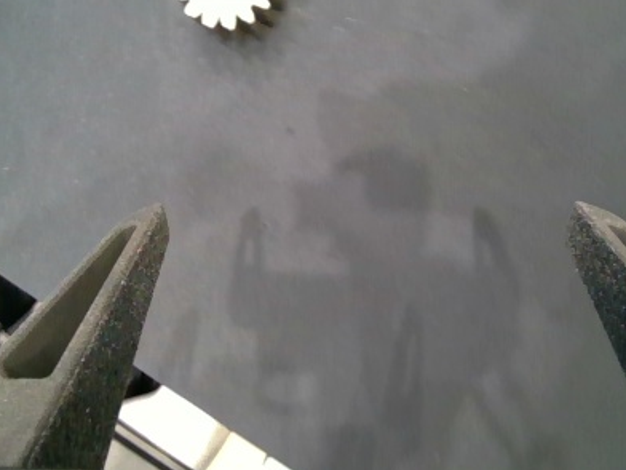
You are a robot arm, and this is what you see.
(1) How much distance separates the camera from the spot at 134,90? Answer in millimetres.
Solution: about 239 millimetres
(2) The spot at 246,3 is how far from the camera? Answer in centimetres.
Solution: about 20.5 centimetres
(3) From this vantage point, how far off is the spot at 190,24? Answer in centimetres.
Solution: about 23.3 centimetres
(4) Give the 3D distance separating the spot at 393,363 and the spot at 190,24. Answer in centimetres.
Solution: about 18.1 centimetres
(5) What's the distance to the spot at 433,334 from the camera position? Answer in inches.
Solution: about 9.5 inches
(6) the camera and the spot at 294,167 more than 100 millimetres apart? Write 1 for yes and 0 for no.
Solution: 1
